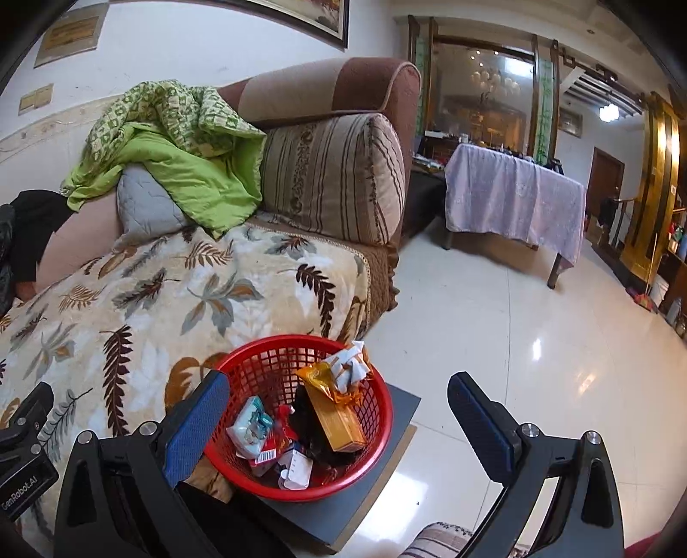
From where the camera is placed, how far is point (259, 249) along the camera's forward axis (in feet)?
1.890

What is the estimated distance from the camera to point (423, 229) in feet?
6.561

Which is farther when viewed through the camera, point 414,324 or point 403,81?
point 414,324

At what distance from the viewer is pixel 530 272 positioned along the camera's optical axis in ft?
5.193

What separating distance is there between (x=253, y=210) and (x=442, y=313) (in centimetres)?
89.8

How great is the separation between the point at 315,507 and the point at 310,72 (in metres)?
1.018

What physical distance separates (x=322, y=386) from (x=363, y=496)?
0.672ft

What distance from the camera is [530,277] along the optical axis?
151.1 cm

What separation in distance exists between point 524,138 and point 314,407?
339.7 centimetres

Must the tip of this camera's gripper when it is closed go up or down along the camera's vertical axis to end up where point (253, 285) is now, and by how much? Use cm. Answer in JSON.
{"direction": "up", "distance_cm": 5.6}

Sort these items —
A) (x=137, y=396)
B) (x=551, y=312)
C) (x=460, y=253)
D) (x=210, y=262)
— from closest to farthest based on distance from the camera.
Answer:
(x=137, y=396) → (x=210, y=262) → (x=551, y=312) → (x=460, y=253)

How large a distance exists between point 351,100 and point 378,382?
2.190ft

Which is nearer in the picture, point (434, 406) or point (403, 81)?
point (403, 81)

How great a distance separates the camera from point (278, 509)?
0.274 m

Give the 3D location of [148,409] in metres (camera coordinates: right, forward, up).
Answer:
(-0.225, 0.231, -0.134)

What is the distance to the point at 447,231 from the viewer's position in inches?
67.55

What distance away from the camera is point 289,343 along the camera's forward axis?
0.336 meters

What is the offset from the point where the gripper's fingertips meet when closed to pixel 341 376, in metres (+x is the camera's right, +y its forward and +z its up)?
(0.002, 0.124, -0.043)

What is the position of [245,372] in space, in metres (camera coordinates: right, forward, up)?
(-0.120, 0.316, -0.099)

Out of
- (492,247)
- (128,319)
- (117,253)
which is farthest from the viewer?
(492,247)

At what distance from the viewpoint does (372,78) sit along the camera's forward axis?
502mm

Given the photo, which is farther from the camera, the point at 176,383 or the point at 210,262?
the point at 210,262

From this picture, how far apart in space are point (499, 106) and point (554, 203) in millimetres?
1937

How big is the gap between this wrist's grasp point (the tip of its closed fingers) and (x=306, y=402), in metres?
0.190

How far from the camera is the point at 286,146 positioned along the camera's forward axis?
0.698m

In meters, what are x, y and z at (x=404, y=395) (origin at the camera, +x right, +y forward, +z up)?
(0.128, 0.476, -0.192)

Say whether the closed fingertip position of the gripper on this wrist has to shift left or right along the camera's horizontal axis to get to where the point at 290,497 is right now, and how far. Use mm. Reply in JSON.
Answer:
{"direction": "left", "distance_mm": 41}
